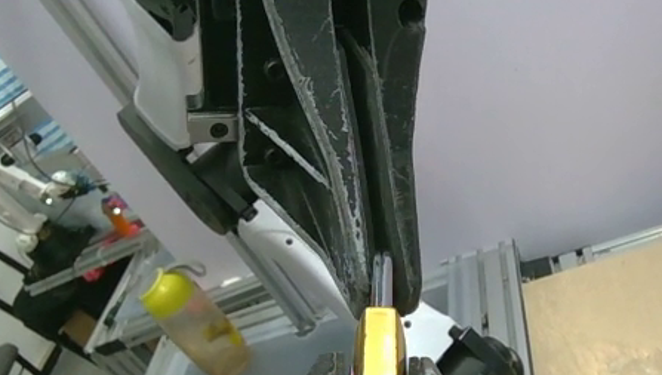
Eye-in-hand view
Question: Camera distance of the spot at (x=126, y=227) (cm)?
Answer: 157.0cm

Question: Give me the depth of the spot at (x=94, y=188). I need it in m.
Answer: 1.525m

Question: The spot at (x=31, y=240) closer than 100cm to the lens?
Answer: no

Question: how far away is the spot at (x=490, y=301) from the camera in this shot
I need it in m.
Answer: 0.739m

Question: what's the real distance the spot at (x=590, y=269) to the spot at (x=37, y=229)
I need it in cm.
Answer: 133.5cm

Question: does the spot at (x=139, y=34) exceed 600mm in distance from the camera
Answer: no

